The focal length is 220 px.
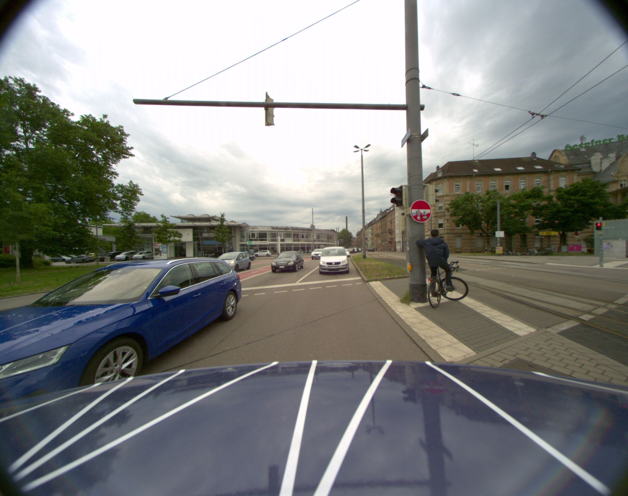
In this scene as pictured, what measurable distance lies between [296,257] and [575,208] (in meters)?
43.9

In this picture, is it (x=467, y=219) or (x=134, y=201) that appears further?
(x=467, y=219)

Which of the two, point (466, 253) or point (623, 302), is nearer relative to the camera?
point (623, 302)

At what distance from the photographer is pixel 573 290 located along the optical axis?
7.49 meters

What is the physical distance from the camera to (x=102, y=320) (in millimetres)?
2611

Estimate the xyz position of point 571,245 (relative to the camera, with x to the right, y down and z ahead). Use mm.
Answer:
(43662, -794, 37569)

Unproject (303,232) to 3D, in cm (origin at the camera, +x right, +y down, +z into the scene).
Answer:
(-324, -501, 6055)

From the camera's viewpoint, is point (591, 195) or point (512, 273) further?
point (591, 195)

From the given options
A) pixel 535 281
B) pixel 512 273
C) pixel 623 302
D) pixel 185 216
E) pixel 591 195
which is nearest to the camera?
pixel 623 302

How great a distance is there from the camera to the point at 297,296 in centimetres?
779

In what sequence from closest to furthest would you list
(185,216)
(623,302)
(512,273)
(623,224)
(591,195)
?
1. (623,302)
2. (512,273)
3. (623,224)
4. (591,195)
5. (185,216)

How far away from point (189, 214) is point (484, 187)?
66.6 metres

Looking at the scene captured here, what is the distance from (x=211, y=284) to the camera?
15.8ft

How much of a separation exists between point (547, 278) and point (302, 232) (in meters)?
52.1

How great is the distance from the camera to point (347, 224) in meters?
78.2

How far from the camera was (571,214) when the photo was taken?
33.2 m

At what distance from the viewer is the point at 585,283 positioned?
904 centimetres

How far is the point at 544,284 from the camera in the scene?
8.80m

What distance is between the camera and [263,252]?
164 ft

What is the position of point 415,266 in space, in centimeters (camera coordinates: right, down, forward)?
(798, 125, 1750)

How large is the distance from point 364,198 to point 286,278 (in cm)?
1937

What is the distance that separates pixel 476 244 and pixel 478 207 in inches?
432

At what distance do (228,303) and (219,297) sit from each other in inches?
19.4
